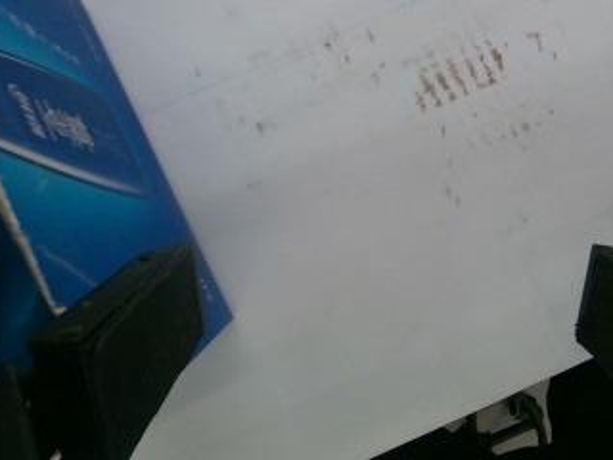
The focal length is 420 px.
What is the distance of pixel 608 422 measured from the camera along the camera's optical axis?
1.292ft

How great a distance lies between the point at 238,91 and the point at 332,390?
0.23 meters

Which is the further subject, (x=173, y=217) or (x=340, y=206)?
(x=340, y=206)

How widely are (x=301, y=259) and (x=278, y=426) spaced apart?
0.12 meters

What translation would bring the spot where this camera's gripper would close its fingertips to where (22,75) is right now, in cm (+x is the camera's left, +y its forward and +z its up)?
(13.5, 6.7, 7.0)

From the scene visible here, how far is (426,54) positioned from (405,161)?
7.9cm

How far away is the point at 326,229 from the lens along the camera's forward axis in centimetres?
30.2

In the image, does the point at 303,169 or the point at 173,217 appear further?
the point at 303,169

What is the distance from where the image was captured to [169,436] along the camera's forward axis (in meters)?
0.31

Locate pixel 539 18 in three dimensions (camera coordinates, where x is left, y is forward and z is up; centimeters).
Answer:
(-17.2, 29.0, 15.7)

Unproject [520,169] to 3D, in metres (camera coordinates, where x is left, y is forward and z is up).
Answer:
(-0.159, 0.295, 0.045)

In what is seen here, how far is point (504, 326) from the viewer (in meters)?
0.30

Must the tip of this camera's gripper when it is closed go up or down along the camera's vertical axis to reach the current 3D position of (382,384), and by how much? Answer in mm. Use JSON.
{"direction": "down", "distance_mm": 107}

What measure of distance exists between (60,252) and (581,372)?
1.641ft

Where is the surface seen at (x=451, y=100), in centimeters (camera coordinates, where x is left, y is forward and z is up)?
(-10.6, 29.4, 9.5)

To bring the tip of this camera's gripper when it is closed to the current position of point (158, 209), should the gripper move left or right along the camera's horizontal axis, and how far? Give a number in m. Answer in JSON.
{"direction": "left", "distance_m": 0.109}

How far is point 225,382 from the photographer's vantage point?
12.17 inches

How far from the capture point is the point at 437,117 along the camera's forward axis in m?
0.29

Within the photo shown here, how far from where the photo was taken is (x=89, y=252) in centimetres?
17.1

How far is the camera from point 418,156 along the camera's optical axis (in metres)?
0.30

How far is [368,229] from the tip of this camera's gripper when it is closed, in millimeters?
190

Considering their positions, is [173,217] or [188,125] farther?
[188,125]

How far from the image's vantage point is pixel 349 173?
0.982ft
